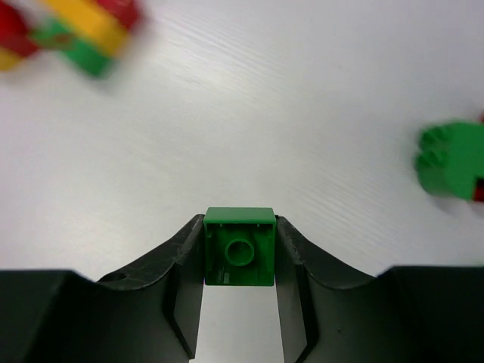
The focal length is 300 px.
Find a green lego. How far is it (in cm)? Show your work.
Pixel: (239, 234)
Edge pixels: (238, 285), (240, 208)
Size in pixels = sqrt((240 - 238)^2 + (285 - 208)^2) = 77 px
Actual size: about 3.4 cm
Depth = focal length * actual size / size in pixels = 300 * 3.4 / 77 = 13.2 cm
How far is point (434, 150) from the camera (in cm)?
18.1
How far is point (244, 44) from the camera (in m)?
0.204
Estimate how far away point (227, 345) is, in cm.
21.6
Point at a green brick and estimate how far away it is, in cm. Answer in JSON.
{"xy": [83, 54], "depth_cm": 18.6}
